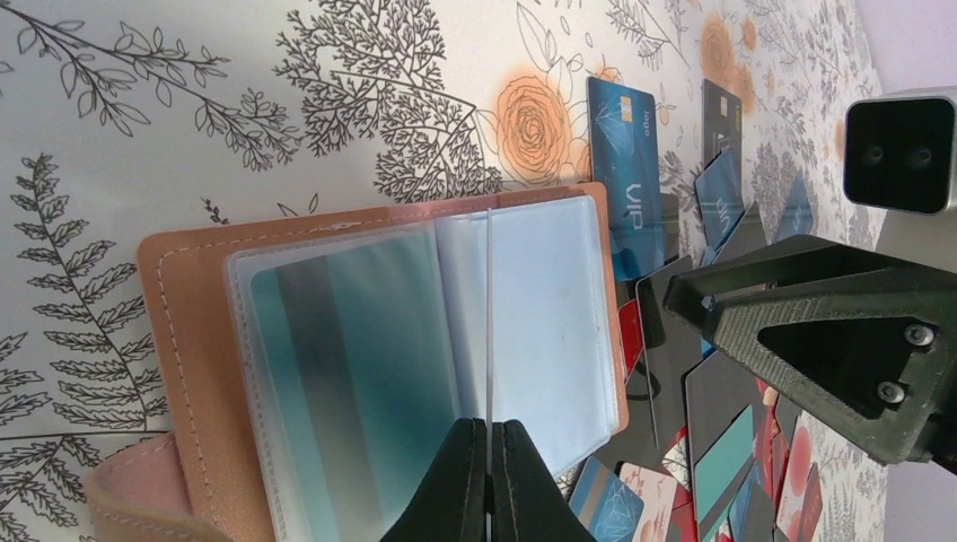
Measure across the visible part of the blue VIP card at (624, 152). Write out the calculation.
True size ≈ 8.5 cm
Opposite edges: (619, 85), (634, 277)
Size in the image = √((634 − 619)² + (277 − 85)²) = 193 px
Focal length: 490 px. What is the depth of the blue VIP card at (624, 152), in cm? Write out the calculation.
Depth = focal length × true size ÷ size in the image = 490 × 8.5 ÷ 193 = 21.6 cm
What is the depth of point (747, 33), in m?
0.311
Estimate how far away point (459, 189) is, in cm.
15.6
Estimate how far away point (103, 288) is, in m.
0.096
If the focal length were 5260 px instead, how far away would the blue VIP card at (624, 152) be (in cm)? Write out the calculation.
Depth = focal length × true size ÷ size in the image = 5260 × 8.5 ÷ 193 = 231.7 cm
